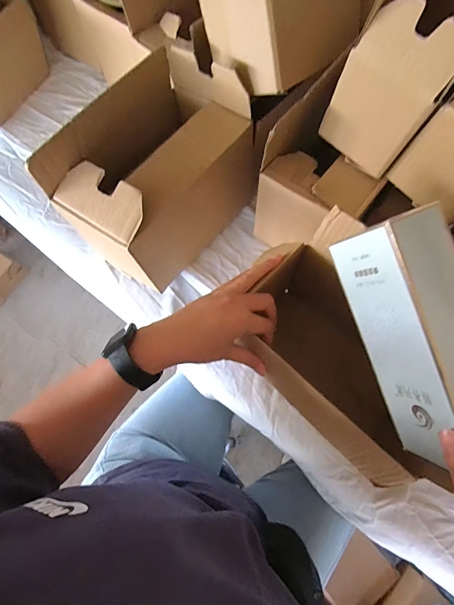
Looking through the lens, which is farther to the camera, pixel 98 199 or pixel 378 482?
pixel 98 199

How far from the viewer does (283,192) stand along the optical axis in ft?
1.43

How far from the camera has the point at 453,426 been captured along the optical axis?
0.24 metres

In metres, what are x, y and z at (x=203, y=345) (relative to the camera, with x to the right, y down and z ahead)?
(-0.023, 0.043, 0.337)

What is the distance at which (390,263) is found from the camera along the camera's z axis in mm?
240

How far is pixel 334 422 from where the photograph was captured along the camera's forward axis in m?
0.35

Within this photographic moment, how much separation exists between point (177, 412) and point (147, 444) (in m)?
0.07

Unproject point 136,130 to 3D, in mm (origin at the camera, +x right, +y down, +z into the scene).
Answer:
(-125, -237, 468)

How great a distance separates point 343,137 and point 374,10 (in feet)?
0.39

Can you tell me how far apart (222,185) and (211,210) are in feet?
0.13

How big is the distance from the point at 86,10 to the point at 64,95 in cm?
17.3

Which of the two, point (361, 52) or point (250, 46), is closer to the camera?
point (361, 52)

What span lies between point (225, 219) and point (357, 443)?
1.252 feet

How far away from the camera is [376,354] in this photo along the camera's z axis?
0.30 meters

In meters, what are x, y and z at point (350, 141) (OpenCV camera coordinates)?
(0.144, -0.187, 0.395)

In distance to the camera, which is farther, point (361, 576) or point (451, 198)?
point (361, 576)

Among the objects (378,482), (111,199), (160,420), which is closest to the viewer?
(378,482)

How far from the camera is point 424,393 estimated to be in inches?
10.25

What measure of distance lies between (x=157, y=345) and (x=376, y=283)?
0.663 ft

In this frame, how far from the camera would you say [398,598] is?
84.5 cm

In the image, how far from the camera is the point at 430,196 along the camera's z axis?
387 mm

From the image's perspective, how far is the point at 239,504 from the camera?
43.9 cm

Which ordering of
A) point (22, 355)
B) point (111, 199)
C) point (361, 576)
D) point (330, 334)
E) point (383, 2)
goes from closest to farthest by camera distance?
point (383, 2) < point (111, 199) < point (330, 334) < point (361, 576) < point (22, 355)
